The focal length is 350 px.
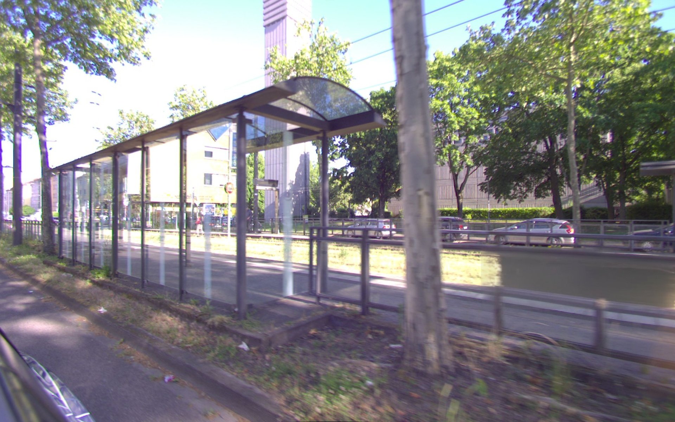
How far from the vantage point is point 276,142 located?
19.6 ft

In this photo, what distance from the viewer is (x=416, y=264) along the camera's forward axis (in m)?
9.45

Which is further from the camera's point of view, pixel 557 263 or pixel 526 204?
pixel 526 204

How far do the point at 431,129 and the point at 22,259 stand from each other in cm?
1282

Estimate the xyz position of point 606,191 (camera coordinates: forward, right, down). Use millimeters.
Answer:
(32630, 25543, -1701)

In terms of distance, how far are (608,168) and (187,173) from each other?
36176mm

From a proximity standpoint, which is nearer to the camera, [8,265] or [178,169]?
[178,169]

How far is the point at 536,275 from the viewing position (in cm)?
760

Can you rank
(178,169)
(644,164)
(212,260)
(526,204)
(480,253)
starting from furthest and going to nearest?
(526,204) > (644,164) > (480,253) > (212,260) > (178,169)

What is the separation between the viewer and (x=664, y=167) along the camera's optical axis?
26.1 m

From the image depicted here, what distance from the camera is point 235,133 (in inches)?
152

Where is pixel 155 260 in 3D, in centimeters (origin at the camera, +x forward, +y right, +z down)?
(875, -441, 122)

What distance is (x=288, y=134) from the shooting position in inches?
177

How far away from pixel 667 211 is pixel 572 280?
30468 millimetres

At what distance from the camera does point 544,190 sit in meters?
37.5

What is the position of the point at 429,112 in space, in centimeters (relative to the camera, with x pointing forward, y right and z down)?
(261, 72, -70)

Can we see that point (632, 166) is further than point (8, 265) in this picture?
Yes

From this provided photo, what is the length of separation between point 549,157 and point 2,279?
3695 centimetres

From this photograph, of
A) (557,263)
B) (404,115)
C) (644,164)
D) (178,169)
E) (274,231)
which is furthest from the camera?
(644,164)

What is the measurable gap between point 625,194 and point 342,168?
22.9 meters

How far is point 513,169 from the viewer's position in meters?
31.0

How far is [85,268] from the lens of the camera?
7428 mm

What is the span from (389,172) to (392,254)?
2434cm
